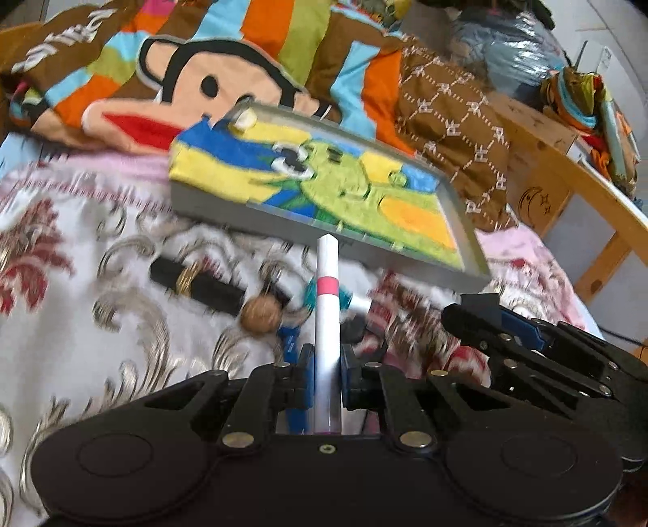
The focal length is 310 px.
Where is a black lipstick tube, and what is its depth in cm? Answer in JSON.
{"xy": [199, 286], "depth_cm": 21.3}
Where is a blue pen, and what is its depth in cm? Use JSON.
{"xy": [290, 345], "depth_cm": 21.2}
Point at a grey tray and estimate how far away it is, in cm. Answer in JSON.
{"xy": [472, 251], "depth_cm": 36.2}
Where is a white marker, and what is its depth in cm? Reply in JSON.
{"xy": [326, 320], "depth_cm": 15.1}
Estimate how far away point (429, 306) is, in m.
0.278
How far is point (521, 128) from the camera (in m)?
0.595
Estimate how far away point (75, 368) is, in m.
0.136
